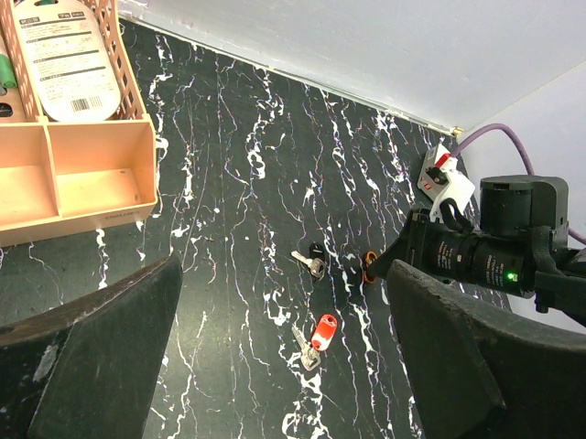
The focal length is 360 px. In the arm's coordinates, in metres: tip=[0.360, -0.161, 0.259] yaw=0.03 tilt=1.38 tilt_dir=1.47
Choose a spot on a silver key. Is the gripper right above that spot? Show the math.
Silver key: at (307, 262)
Spot straight below the gripper: (143, 341)
Offset right in the image ≈ 0.183 m
Offset up in the image ≈ 0.114 m
Image right, in the arm's axes = (cos(yaw), sin(yaw)) = (cos(0.03), sin(0.03)) = (1.000, 0.030)
Image up, in the arm's axes = (-sin(yaw), cos(yaw)) = (-0.030, 1.000)
Move = offset right × image right + offset up × image up = 0.183 × (1.000, 0.030) + 0.114 × (-0.030, 1.000) = (0.180, 0.119) m
Target = tip + move = (0.360, -0.161) + (0.180, 0.119) = (0.540, -0.042) m
Length of the move = √(0.180² + 0.119²) = 0.216 m
Lined up (within 0.02 m)? 0.216 ≥ 0.02, so no
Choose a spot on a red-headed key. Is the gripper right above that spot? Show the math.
Red-headed key: at (320, 333)
Spot straight below the gripper: (143, 341)
Offset right in the image ≈ 0.201 m
Offset up in the image ≈ 0.027 m
Image right, in the arm's axes = (cos(yaw), sin(yaw)) = (cos(0.03), sin(0.03)) = (1.000, 0.030)
Image up, in the arm's axes = (-sin(yaw), cos(yaw)) = (-0.030, 1.000)
Move = offset right × image right + offset up × image up = 0.201 × (1.000, 0.030) + 0.027 × (-0.030, 1.000) = (0.200, 0.033) m
Target = tip + move = (0.360, -0.161) + (0.200, 0.033) = (0.560, -0.128) m
Length of the move = √(0.200² + 0.033²) = 0.203 m
Lined up (within 0.02 m)? 0.203 ≥ 0.02, so no
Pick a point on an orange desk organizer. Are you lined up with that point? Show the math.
Orange desk organizer: at (64, 174)
Spot straight below the gripper: (143, 341)
Offset right in the image ≈ -0.103 m
Offset up in the image ≈ 0.146 m
Image right, in the arm's axes = (cos(yaw), sin(yaw)) = (cos(0.03), sin(0.03)) = (1.000, 0.030)
Image up, in the arm's axes = (-sin(yaw), cos(yaw)) = (-0.030, 1.000)
Move = offset right × image right + offset up × image up = -0.103 × (1.000, 0.030) + 0.146 × (-0.030, 1.000) = (-0.107, 0.143) m
Target = tip + move = (0.360, -0.161) + (-0.107, 0.143) = (0.253, -0.018) m
Length of the move = √((-0.107)² + 0.143²) = 0.179 m
Lined up (within 0.02 m)? 0.179 ≥ 0.02, so no
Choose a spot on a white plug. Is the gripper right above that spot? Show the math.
White plug: at (446, 182)
Spot straight below the gripper: (143, 341)
Offset right in the image ≈ 0.288 m
Offset up in the image ≈ 0.192 m
Image right, in the arm's axes = (cos(yaw), sin(yaw)) = (cos(0.03), sin(0.03)) = (1.000, 0.030)
Image up, in the arm's axes = (-sin(yaw), cos(yaw)) = (-0.030, 1.000)
Move = offset right × image right + offset up × image up = 0.288 × (1.000, 0.030) + 0.192 × (-0.030, 1.000) = (0.282, 0.201) m
Target = tip + move = (0.360, -0.161) + (0.282, 0.201) = (0.642, 0.040) m
Length of the move = √(0.282² + 0.201²) = 0.346 m
Lined up (within 0.02 m)? 0.346 ≥ 0.02, so no
